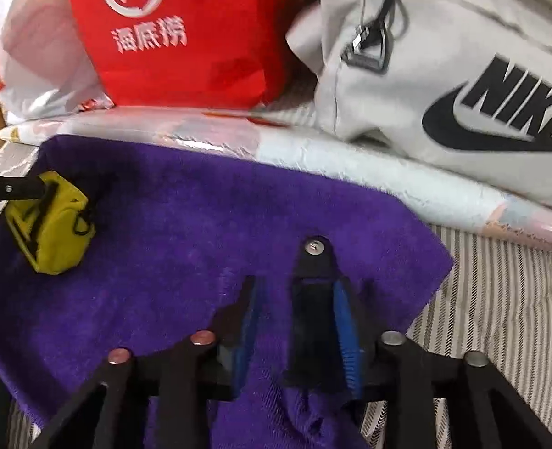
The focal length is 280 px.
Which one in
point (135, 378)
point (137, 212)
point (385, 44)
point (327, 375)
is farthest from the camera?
point (137, 212)

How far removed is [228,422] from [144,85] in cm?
30.5

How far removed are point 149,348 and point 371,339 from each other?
133mm

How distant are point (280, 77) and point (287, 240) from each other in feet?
0.511

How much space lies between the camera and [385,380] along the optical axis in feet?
0.214

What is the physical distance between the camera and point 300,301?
0.151 metres

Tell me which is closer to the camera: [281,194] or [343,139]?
[281,194]

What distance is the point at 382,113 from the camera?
6.64 inches

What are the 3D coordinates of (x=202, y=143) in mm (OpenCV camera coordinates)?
(-52, -56, 190)

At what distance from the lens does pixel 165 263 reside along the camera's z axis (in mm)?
179

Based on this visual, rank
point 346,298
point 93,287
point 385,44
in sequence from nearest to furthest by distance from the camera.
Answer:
point 346,298
point 385,44
point 93,287

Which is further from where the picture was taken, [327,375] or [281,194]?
[281,194]

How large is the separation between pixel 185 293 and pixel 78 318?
0.090 m

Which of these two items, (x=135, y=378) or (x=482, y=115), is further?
(x=482, y=115)

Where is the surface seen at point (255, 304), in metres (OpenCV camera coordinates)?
(-0.008, 0.029, 0.102)

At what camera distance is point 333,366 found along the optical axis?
0.124m

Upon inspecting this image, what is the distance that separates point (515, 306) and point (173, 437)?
0.217 metres

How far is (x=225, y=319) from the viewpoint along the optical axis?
91 mm

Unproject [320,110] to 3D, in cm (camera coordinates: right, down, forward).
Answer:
(3.5, -9.0, 20.9)

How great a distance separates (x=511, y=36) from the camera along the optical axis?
0.323 ft

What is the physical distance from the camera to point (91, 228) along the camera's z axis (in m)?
0.187

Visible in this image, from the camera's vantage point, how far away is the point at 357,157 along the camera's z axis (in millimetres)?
173

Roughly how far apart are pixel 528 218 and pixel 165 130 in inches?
11.15
